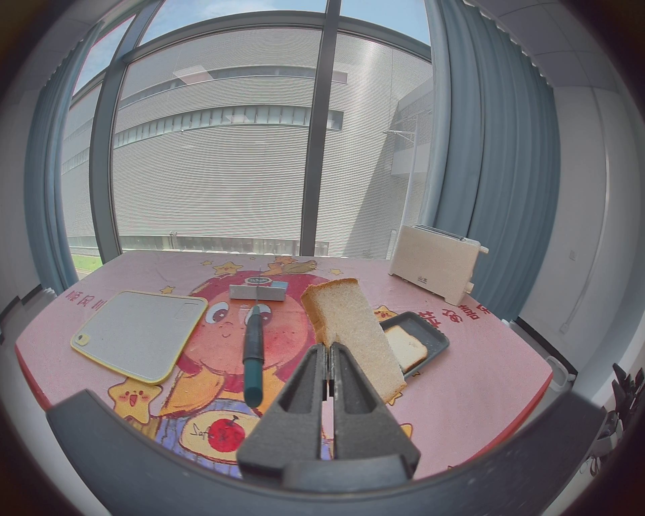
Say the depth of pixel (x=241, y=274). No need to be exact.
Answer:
approximately 44 cm
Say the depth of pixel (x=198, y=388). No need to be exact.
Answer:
approximately 16 cm
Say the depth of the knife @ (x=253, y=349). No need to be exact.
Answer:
approximately 17 cm
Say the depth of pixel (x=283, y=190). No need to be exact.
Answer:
approximately 84 cm
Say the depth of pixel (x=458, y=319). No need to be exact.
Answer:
approximately 33 cm
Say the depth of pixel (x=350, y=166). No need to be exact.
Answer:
approximately 80 cm
